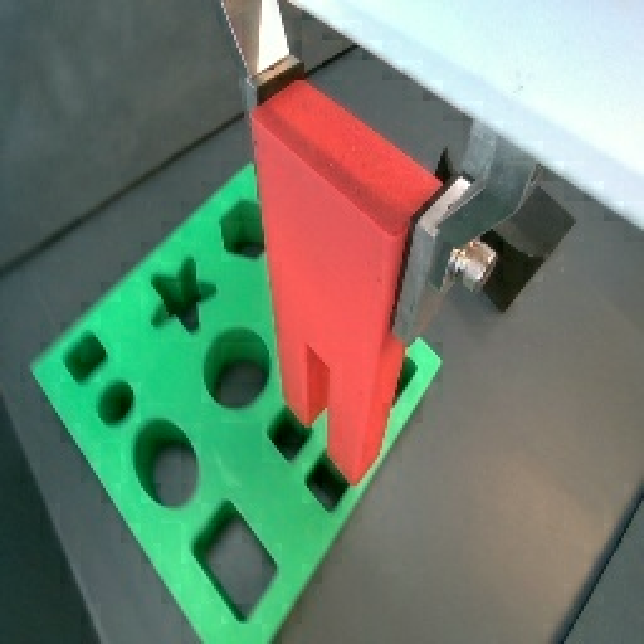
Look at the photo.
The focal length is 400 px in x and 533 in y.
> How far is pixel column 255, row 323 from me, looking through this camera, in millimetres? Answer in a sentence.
The camera is separated from pixel column 255, row 323 by 326 millimetres.
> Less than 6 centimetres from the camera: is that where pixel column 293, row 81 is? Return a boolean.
false
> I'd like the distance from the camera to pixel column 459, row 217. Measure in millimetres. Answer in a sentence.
The depth of pixel column 459, row 217 is 103 millimetres.
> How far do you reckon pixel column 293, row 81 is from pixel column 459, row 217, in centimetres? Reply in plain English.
Straight-line distance, pixel column 293, row 81 to pixel column 459, row 217: 7.7 centimetres.
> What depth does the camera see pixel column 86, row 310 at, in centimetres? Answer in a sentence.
Measured from the camera, pixel column 86, row 310 is 37.2 centimetres away.
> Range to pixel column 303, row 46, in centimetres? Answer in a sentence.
The range from the camera to pixel column 303, row 46 is 49.3 centimetres.
